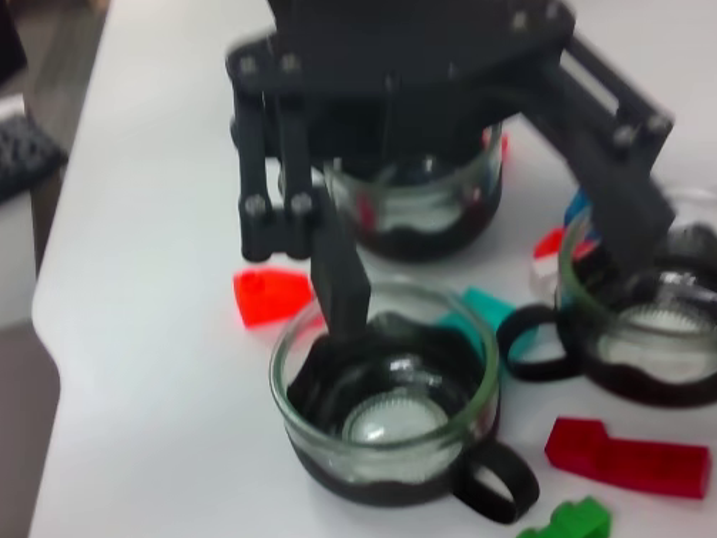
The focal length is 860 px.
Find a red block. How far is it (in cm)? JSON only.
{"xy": [580, 448], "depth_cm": 29.1}
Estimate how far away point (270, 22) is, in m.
0.56
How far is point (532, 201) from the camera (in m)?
0.40
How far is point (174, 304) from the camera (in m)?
0.40
